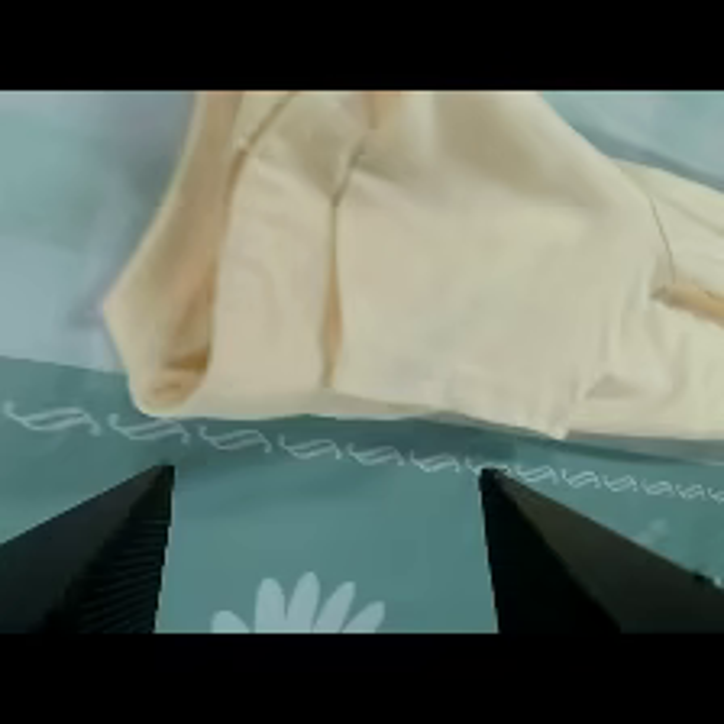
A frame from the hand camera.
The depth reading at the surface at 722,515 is 49.6 cm.
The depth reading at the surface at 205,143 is 29.3 cm.
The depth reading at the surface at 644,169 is 42.9 cm.
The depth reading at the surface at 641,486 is 45.0 cm.
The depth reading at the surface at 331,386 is 33.0 cm.
